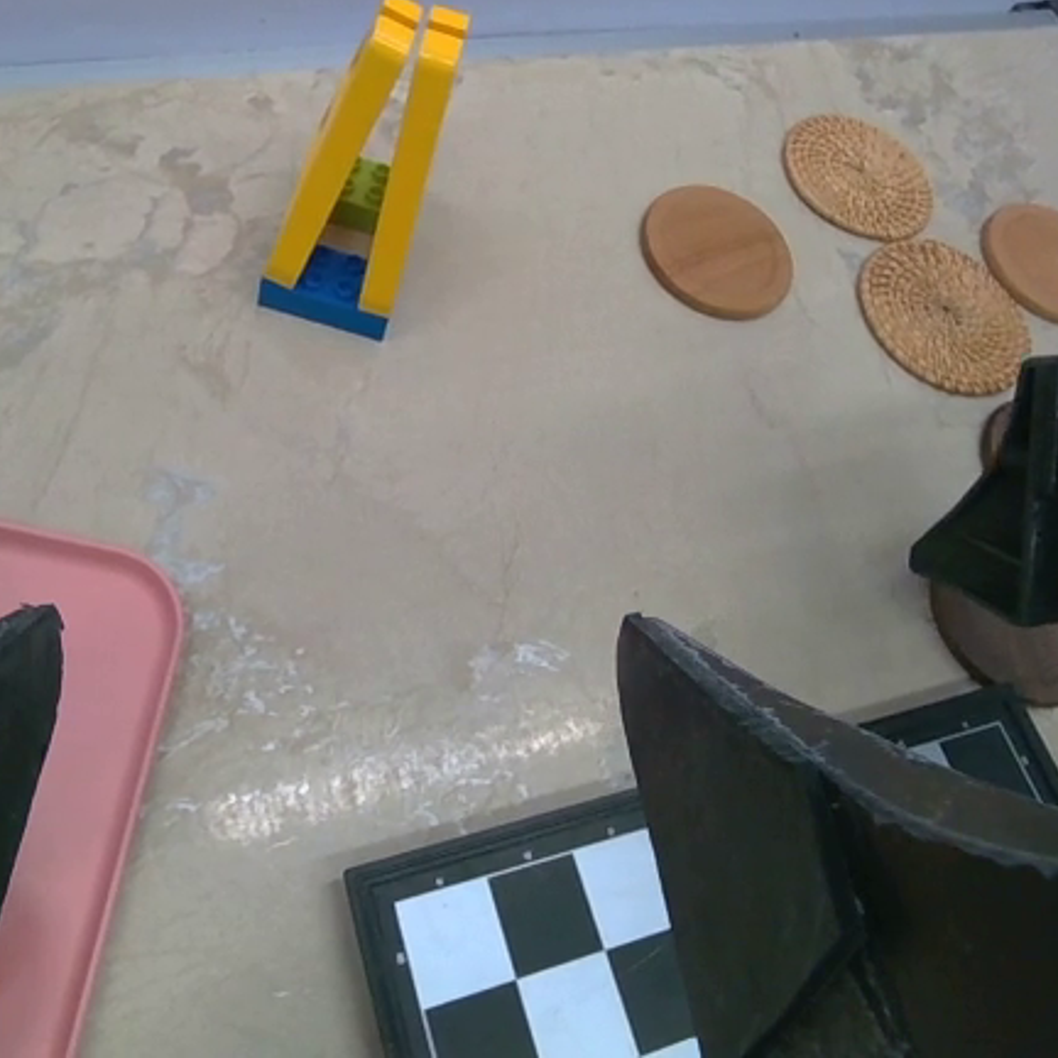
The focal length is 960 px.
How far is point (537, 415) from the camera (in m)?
0.472
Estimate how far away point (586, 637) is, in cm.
42.5
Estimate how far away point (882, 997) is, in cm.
7.1
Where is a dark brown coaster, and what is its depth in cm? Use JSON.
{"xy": [1051, 664], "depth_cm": 45.8}
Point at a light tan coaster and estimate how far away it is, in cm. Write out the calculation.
Pixel: (846, 165)
Edge pixels: (787, 141), (929, 213)
Apparent size = √((929 − 787)² + (213 − 141)²) = 159 px
True size ≈ 9.9 cm
Depth = focal length × true size ÷ apparent size = 960 × 9.9 ÷ 159 = 59.8 cm
